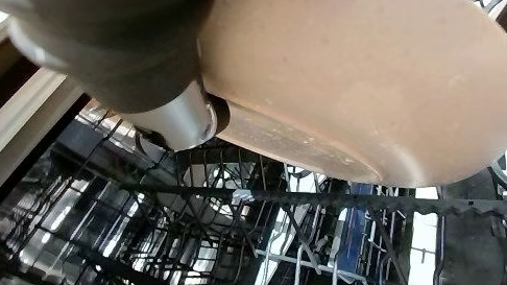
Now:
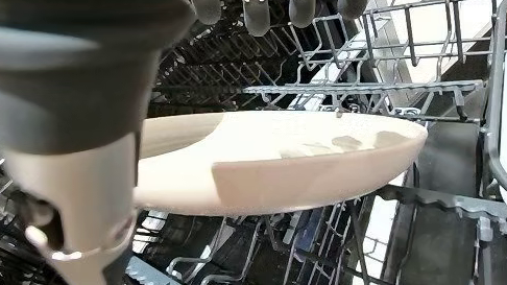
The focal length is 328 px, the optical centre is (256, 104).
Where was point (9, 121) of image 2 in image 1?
moved
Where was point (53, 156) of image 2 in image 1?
moved
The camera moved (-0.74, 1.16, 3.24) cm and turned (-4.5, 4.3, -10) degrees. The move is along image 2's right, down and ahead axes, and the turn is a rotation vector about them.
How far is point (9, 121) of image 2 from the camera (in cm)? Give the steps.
Same point in image 1: it moved, so can't triangulate
Depth by eye ≈ 6.1 cm
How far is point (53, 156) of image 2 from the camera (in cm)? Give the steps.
Same point in image 1: it moved, so can't triangulate
Depth by eye ≈ 6.8 cm
